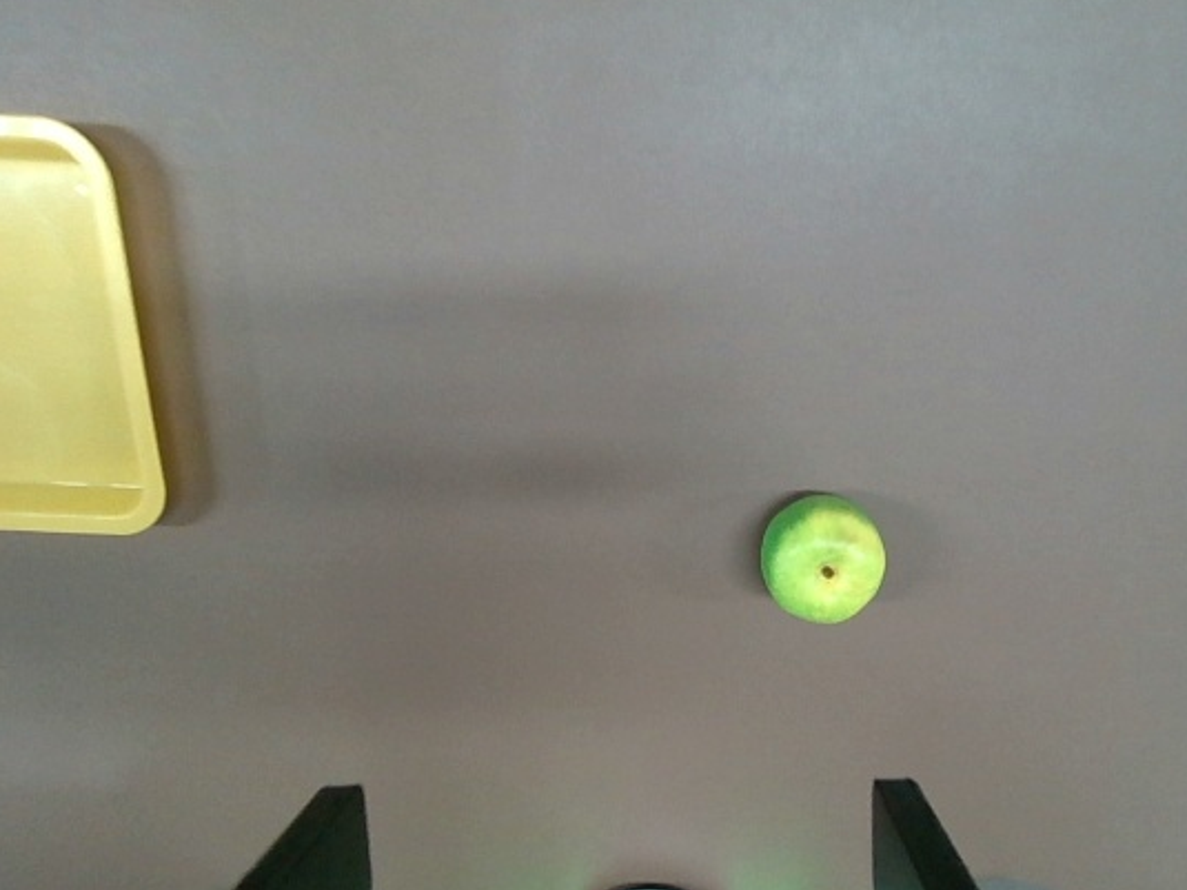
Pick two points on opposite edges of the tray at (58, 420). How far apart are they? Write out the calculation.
Actual size ≈ 26.6 cm
Opposite edges: (63, 125), (63, 531)
Size in the image = 531 − 125 = 406 px
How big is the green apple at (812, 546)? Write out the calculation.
Actual size ≈ 8.1 cm
Opposite edges: (782, 509), (861, 607)
Size in the image = √((861 − 782)² + (607 − 509)²) = 126 px
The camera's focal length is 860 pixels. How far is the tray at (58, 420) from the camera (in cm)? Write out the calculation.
Depth = focal length × actual size ÷ size in the image = 860 × 26.6 ÷ 406 = 56.3 cm
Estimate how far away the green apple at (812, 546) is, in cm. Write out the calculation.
Depth = focal length × actual size ÷ size in the image = 860 × 8.1 ÷ 126 = 55.3 cm
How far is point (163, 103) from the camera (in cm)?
51.9
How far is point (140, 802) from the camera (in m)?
0.703
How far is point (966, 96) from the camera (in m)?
0.503
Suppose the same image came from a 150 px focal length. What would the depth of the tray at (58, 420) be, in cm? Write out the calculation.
Depth = focal length × actual size ÷ size in the image = 150 × 26.6 ÷ 406 = 9.8 cm
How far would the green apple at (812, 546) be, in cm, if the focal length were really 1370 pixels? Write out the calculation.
Depth = focal length × actual size ÷ size in the image = 1370 × 8.1 ÷ 126 = 88.1 cm
